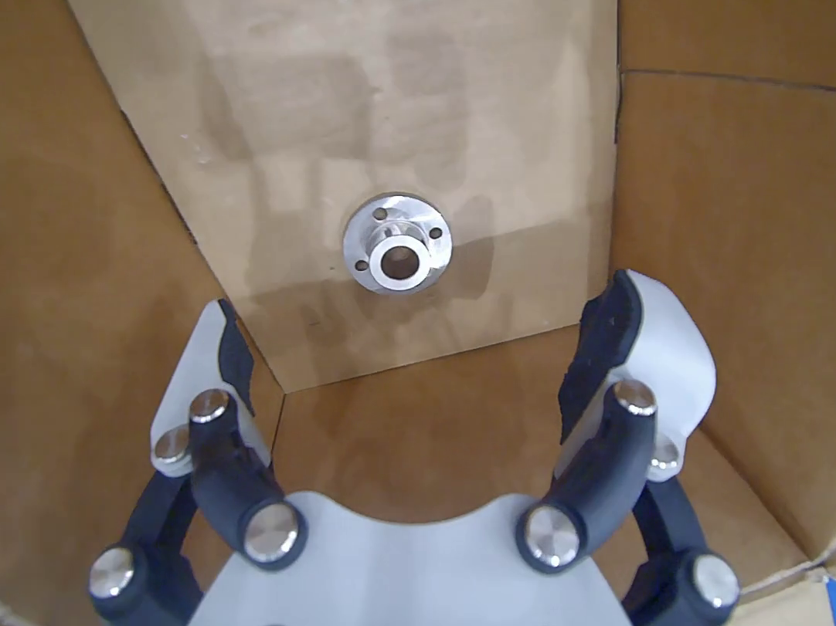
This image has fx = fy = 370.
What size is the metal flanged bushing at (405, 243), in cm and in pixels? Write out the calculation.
Physical span ≈ 5.6 cm
Edges: (343, 243), (452, 243)
Apparent span = 452 - 343 = 109 px
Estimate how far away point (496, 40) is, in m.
0.150
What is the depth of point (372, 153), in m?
0.170
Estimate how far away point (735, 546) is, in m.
0.125
